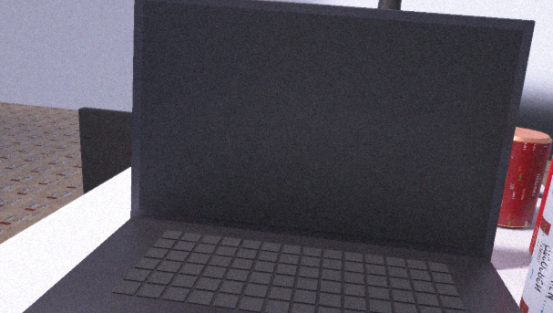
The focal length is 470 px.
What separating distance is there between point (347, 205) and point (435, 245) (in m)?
0.092

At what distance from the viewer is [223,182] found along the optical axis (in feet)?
1.509

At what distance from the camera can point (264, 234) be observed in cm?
45.7

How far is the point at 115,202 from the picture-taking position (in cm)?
54.4

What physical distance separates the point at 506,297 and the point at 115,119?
6.557 ft

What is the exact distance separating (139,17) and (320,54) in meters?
0.172

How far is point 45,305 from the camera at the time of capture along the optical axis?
1.069 feet

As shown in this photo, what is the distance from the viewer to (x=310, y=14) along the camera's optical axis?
423 mm

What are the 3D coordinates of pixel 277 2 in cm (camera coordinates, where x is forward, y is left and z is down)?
(42.6, -0.1, -13.8)

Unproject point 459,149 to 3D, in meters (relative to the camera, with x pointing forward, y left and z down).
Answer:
(0.424, -0.168, -0.007)

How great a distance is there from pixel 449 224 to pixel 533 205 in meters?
0.170

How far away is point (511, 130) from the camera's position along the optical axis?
0.416 metres

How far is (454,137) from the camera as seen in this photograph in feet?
1.389

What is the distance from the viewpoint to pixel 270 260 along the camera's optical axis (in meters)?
0.405

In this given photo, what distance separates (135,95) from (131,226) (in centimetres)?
12.7

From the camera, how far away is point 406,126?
0.428 metres

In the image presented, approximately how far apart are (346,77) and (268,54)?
75 millimetres

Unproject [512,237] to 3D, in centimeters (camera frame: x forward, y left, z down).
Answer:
(51.8, -26.7, 9.2)
